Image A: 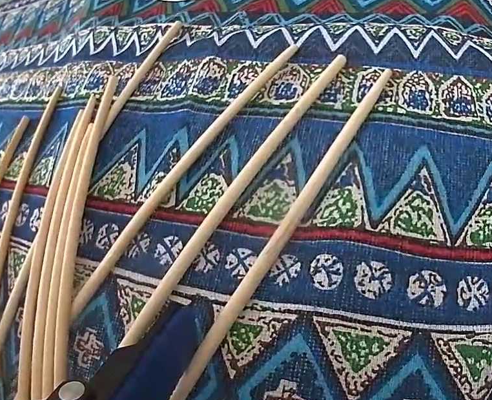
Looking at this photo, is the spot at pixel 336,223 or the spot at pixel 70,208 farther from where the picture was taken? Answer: spot at pixel 70,208
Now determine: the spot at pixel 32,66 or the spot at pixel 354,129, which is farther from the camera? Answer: spot at pixel 32,66
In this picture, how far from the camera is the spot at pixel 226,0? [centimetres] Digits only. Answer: 21.5
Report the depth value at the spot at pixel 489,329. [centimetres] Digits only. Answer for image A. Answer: 9.7
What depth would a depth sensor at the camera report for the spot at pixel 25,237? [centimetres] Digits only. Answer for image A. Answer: 16.3
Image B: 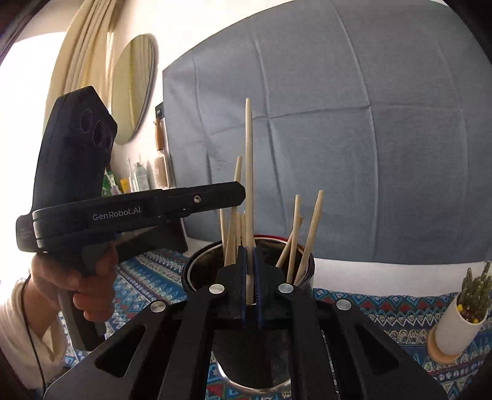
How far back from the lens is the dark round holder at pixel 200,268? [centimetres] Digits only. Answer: 16.1
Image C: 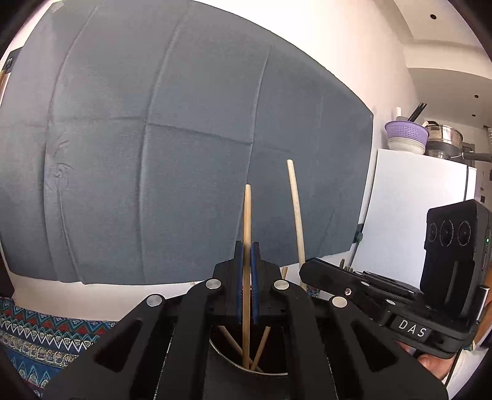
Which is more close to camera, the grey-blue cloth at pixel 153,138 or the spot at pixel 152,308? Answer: spot at pixel 152,308
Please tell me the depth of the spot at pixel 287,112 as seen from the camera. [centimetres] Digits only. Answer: 39.6
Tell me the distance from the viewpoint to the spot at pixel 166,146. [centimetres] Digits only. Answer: 28.5
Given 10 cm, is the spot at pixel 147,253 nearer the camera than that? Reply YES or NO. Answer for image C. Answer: NO
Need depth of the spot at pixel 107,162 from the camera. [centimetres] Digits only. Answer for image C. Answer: 24.1
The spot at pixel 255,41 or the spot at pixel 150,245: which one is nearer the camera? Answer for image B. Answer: spot at pixel 255,41
